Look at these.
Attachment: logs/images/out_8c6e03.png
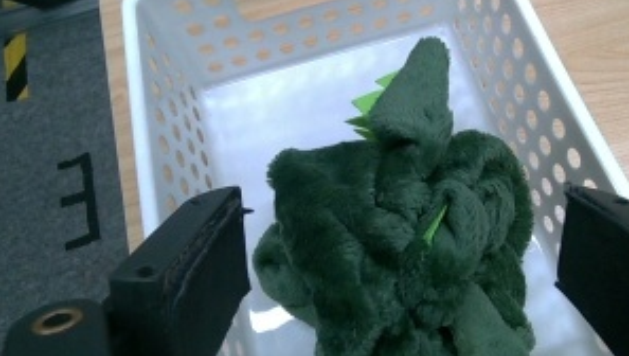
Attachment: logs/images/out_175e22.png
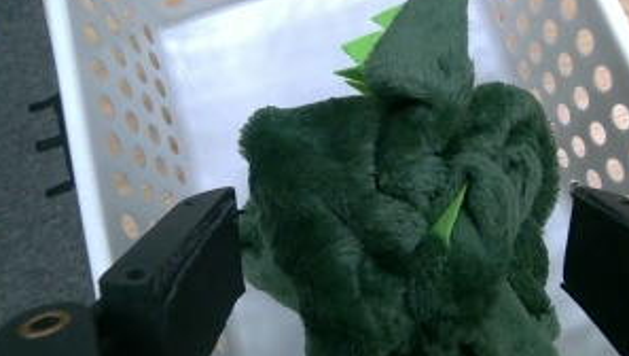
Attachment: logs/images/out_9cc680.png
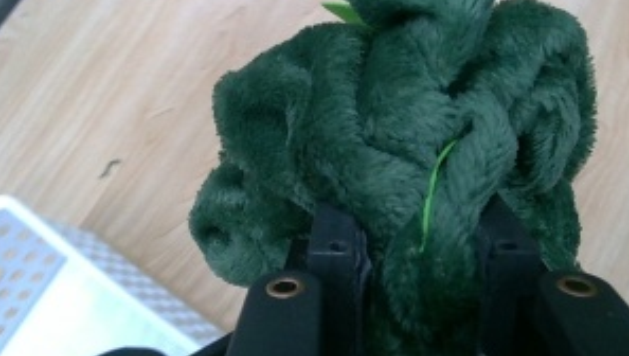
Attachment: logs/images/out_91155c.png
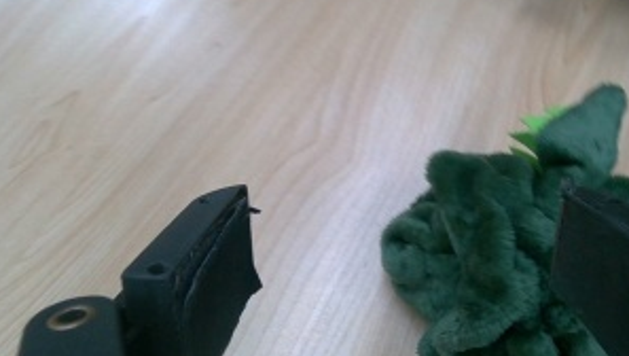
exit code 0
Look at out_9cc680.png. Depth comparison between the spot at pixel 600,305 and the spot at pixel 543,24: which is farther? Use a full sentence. Given the spot at pixel 600,305 and the spot at pixel 543,24, the farther one from the lens is the spot at pixel 543,24.
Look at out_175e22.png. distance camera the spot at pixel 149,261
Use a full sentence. The spot at pixel 149,261 appears at a camera distance of 7.2 centimeters.
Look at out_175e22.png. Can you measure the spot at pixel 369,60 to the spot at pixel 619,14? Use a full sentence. Going straight from the spot at pixel 369,60 to the spot at pixel 619,14 covers 7.8 centimeters.
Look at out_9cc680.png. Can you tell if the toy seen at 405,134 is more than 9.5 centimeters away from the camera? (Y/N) N
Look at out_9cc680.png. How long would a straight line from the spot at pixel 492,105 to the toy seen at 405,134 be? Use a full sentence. The actual distance between the spot at pixel 492,105 and the toy seen at 405,134 is close to 1.7 centimeters.
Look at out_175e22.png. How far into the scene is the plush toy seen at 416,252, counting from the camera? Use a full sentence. The range from the camera to the plush toy seen at 416,252 is 11.1 centimeters.
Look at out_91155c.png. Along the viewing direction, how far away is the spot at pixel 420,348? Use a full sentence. Judging by eye, the spot at pixel 420,348 is 19.9 centimeters from the camera.
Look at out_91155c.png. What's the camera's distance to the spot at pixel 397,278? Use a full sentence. The distance between the camera and the spot at pixel 397,278 comes out to 21.2 centimeters.
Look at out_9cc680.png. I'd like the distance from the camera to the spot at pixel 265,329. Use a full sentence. Relative to the camera, the spot at pixel 265,329 sits at a depth of 6.2 centimeters.
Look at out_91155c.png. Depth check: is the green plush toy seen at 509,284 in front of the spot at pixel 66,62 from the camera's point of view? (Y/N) Y
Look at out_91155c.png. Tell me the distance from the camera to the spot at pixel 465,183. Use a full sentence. The distance between the lens and the spot at pixel 465,183 is 19.1 centimeters.
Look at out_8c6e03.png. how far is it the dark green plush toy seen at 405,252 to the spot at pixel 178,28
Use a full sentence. The distance separating the dark green plush toy seen at 405,252 and the spot at pixel 178,28 is roughly 16.9 centimeters.
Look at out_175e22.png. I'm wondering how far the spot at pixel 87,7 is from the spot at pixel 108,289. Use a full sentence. Between the spot at pixel 108,289 and the spot at pixel 87,7, the distance is 14.1 centimeters.
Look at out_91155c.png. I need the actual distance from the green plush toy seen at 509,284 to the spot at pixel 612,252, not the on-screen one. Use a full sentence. As the crow flies, the green plush toy seen at 509,284 to the spot at pixel 612,252 is 9.2 centimeters.
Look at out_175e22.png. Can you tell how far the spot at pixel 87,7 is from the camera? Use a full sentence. In camera coordinates, the spot at pixel 87,7 has a depth of 17.4 centimeters.
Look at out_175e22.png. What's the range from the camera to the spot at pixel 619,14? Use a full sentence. Measured from the camera, the spot at pixel 619,14 is 13.2 centimeters away.
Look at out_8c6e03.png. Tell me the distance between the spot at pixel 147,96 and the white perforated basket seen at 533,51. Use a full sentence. As the crow flies, the spot at pixel 147,96 to the white perforated basket seen at 533,51 is 16.3 centimeters.
